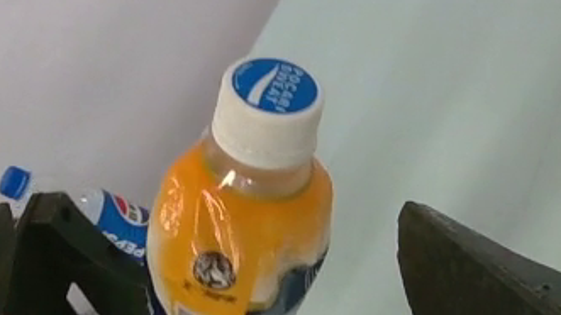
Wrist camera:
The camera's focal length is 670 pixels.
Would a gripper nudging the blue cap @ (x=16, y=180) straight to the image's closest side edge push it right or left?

left

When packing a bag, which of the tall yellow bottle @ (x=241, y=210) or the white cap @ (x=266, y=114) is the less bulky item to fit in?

the white cap

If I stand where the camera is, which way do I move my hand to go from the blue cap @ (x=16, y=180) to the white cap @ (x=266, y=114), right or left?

right

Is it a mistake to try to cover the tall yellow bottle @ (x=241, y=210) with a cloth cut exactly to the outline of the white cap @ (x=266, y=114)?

yes

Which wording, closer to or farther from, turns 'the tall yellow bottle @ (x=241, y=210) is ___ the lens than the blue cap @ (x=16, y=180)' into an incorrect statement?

farther from

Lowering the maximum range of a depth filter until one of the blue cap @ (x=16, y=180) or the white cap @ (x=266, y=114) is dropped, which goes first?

the blue cap

